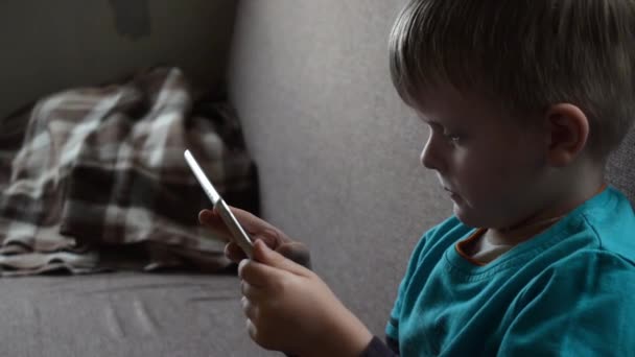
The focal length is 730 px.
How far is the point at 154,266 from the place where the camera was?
1.62m

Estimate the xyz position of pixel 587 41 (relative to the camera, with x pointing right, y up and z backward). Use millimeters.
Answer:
(195, 99, -531)

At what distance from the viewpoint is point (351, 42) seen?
119cm

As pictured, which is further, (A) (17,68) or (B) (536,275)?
(A) (17,68)

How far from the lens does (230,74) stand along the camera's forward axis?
223 centimetres

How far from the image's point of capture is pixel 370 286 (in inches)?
44.5

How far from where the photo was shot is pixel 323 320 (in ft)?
2.04

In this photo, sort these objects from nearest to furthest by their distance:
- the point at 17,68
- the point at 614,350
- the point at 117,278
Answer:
1. the point at 614,350
2. the point at 117,278
3. the point at 17,68

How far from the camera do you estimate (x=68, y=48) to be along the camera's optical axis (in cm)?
225

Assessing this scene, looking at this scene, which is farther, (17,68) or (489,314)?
(17,68)

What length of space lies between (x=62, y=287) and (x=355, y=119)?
28.7 inches

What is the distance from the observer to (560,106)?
20.9 inches

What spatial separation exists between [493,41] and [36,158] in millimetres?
1595

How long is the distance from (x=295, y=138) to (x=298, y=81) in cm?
11

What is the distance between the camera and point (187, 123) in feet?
6.41

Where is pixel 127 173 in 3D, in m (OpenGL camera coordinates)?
(-0.45, 0.01, -1.75)

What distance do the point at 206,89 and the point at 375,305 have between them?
1.39m

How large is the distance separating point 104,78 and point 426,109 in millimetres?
1866

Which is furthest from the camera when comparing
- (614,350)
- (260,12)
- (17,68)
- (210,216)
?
(17,68)

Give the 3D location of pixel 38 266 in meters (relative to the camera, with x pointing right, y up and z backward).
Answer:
(-0.61, -0.19, -1.60)

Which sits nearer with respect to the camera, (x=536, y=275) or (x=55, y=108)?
(x=536, y=275)

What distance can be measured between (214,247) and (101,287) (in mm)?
279

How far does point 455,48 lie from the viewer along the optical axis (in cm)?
56
